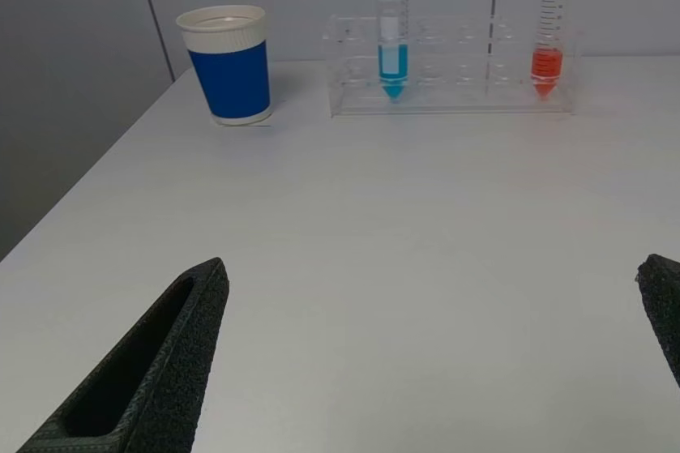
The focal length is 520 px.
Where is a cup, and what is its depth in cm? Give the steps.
Pixel: (225, 29)
Edges: (194, 67), (267, 63)
Size in pixels = sqrt((267 - 194)^2 + (67 - 63)^2) = 73 px
Real size: about 6.5 cm
Distance = focal length * real size / size in pixels = 520 * 6.5 / 73 = 46.3 cm
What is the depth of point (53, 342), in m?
0.302
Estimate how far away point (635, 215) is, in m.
0.380
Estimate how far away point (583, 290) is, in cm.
32.0
